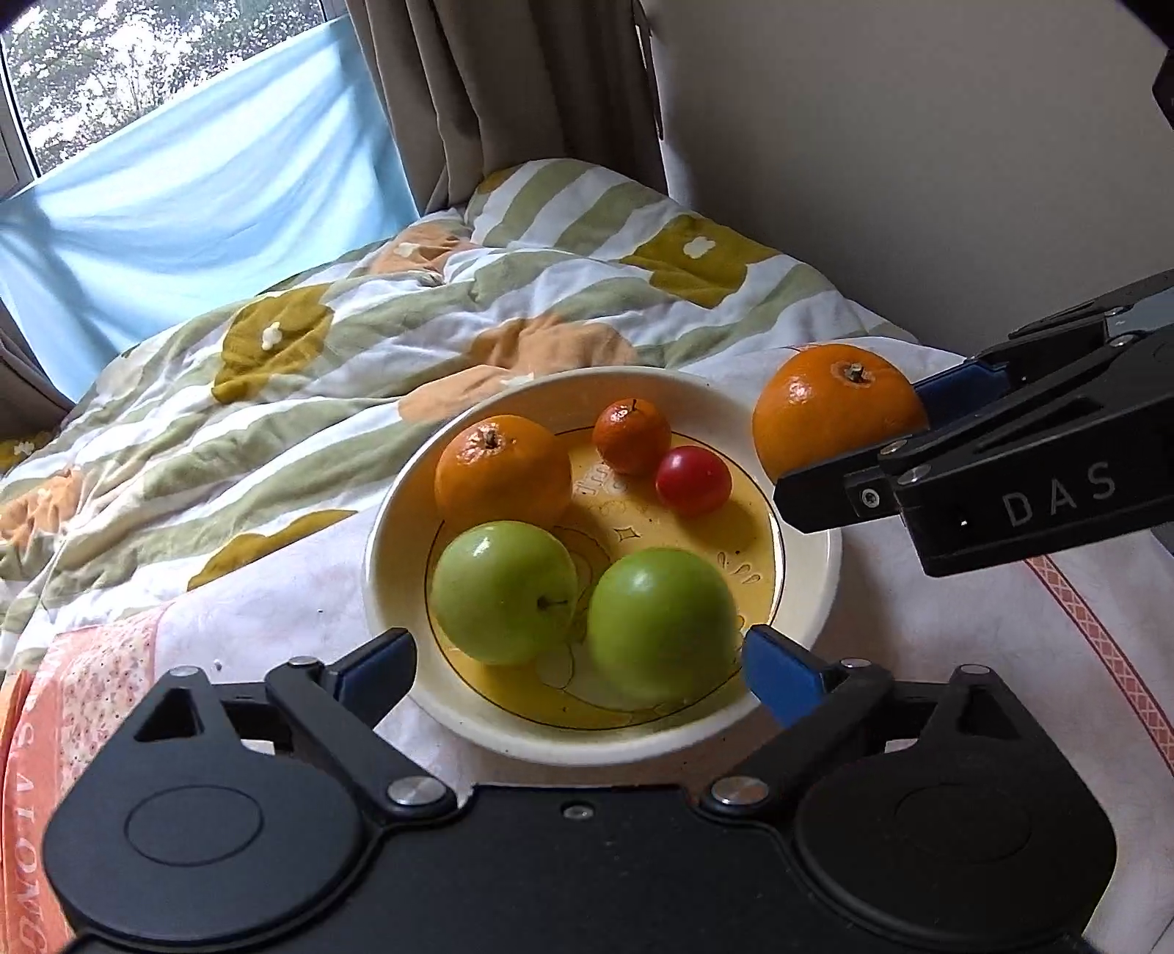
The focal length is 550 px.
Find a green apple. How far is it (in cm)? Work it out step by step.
Location: (503, 581)
Opposite edges: (431, 592), (577, 592)
Apparent size = 577 - 431 = 146 px
True size: about 5.2 cm
Depth = focal length * true size / apparent size = 550 * 5.2 / 146 = 19.6 cm
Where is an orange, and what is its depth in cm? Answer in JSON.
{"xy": [837, 398], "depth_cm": 13.8}
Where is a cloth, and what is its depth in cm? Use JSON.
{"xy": [483, 87], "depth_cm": 81.6}
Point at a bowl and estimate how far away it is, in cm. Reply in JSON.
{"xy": [552, 710], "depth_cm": 19.6}
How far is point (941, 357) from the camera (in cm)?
27.4
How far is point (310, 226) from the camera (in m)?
1.11
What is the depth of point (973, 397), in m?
0.14
